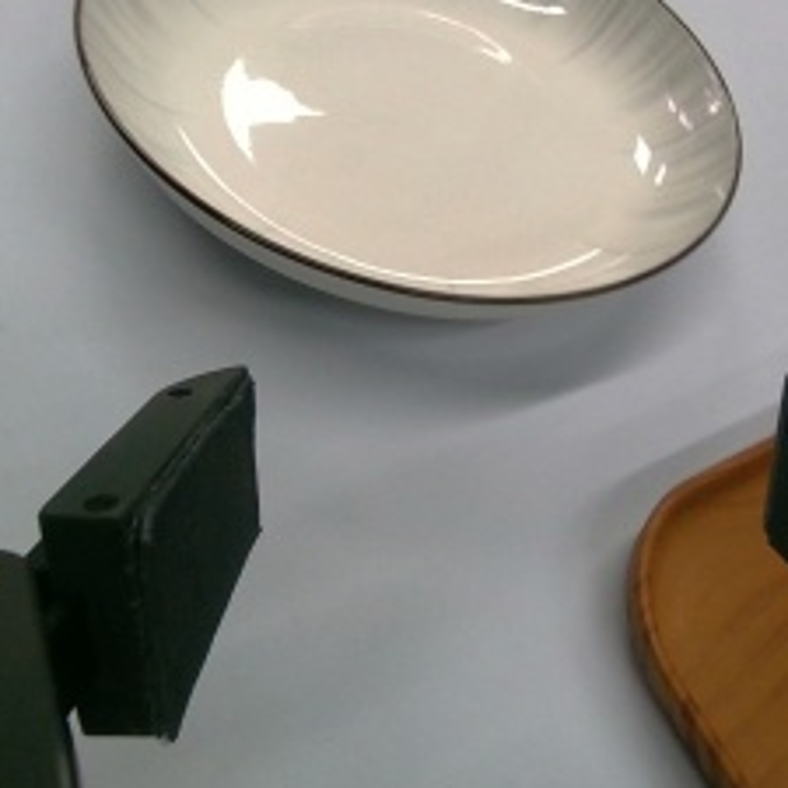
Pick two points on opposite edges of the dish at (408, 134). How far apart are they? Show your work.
True span ≈ 16.0 cm
Edge pixels: (138, 152), (740, 152)
Span in pixels = 740 − 138 = 602 px
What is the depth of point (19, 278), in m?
0.177
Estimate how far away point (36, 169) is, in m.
0.196
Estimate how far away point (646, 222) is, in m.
0.214
